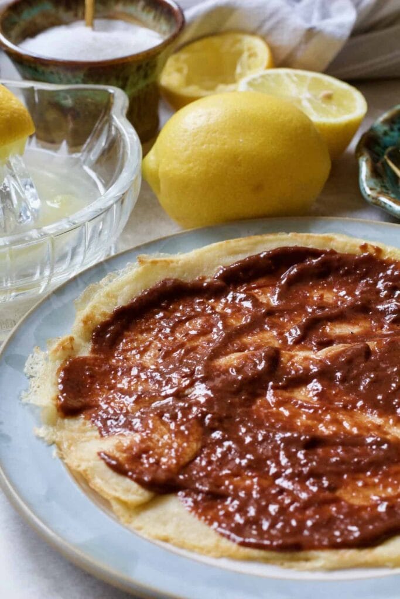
Along its longest axis, the lemon half with cut flesh at column 316, row 102 measures 6.2 cm.
The breadth of the whole lemon at column 236, row 159 is about 5.6 cm.
A ruler laid along the whole lemon at column 236, row 159 would read about 8.3 cm.
The distance between the camera and the whole lemon at column 236, row 159 comes out to 50.9 cm.
